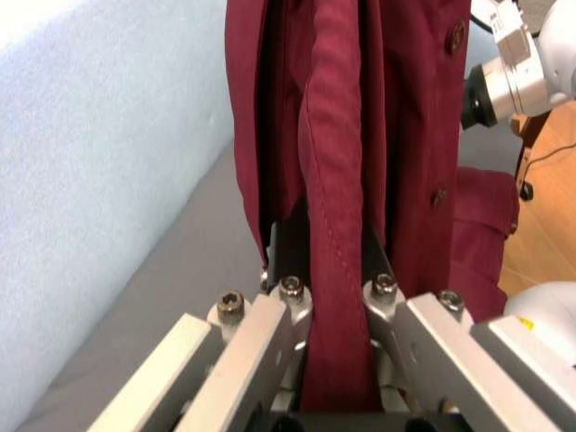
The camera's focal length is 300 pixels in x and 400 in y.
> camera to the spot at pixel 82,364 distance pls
549 millimetres
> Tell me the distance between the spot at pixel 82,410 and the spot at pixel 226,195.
398 millimetres
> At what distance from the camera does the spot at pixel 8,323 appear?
474 millimetres
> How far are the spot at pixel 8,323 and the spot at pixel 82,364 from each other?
125 millimetres
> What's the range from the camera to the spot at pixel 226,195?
699 millimetres
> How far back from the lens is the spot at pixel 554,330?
613 millimetres
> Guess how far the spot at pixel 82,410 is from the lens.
495 millimetres
